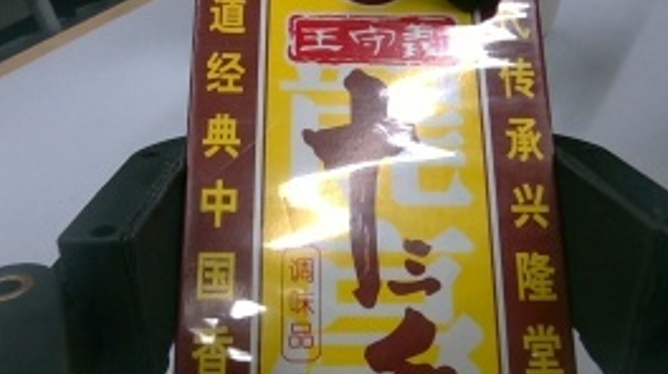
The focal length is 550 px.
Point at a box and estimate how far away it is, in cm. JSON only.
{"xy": [378, 365], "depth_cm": 7.3}
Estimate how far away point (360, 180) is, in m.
0.08
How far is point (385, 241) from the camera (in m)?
0.08
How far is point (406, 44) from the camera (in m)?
0.09
